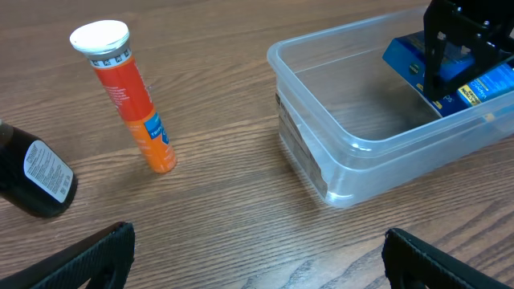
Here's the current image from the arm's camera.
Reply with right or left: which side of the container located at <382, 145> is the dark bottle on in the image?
left
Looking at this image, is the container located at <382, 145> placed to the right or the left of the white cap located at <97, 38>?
right
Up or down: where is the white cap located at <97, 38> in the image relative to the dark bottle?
up
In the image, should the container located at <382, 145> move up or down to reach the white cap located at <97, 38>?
up
